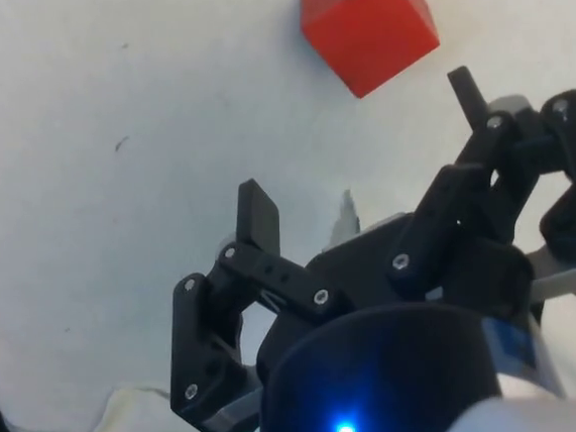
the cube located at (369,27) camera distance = 29.5 centimeters
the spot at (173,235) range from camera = 45.9 centimeters
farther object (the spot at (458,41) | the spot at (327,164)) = The spot at (327,164)
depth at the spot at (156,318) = 52.3 centimeters
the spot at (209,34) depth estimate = 35.4 centimeters
